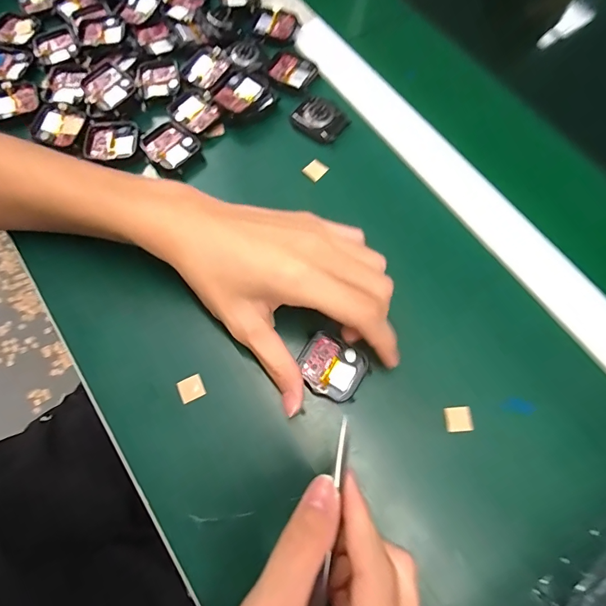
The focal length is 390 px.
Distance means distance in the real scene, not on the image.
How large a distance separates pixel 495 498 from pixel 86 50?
1.568 ft

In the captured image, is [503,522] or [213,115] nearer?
[503,522]

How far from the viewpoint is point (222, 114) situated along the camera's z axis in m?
0.330

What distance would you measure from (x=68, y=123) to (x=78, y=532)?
0.349 metres

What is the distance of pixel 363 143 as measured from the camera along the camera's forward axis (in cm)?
33.3

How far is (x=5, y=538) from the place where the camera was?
0.318 metres

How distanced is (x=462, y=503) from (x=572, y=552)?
0.225ft

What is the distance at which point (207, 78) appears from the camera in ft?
1.126

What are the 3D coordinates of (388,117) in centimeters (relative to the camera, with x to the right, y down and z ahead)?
(8.0, -17.5, 37.0)

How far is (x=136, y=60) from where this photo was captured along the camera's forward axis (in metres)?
0.346

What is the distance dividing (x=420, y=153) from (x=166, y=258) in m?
0.242

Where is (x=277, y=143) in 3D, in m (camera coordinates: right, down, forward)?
(-0.023, -0.141, 0.348)

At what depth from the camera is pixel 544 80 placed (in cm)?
115.5

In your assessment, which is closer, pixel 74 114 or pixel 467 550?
pixel 467 550

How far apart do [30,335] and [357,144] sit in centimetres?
105.4

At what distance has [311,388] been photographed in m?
0.257

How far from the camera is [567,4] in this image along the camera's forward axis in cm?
96.5

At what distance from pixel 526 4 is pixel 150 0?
1.044m

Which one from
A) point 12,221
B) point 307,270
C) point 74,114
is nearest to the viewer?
point 307,270

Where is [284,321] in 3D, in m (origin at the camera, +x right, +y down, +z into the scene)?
(-0.014, 0.013, 0.282)

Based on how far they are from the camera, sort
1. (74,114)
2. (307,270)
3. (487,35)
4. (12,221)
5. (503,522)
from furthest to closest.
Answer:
1. (487,35)
2. (74,114)
3. (12,221)
4. (503,522)
5. (307,270)

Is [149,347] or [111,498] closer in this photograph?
[149,347]

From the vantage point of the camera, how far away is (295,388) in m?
0.246
